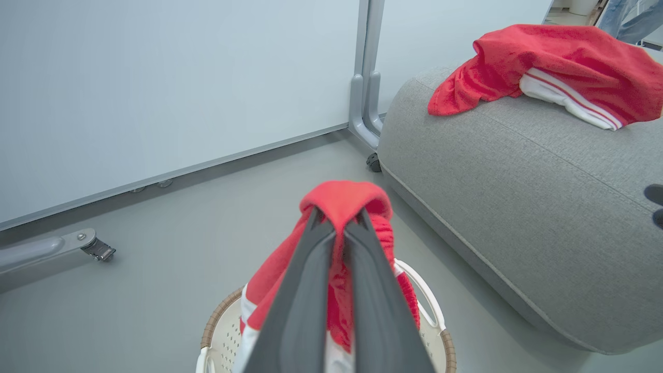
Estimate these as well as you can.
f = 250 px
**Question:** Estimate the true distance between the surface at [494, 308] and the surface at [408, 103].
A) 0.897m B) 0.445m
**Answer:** B)

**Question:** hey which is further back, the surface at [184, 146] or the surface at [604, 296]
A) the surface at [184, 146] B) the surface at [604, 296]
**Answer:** A)

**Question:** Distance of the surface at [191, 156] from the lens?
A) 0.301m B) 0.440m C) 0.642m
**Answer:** C)

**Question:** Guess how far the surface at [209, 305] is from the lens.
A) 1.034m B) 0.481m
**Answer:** B)

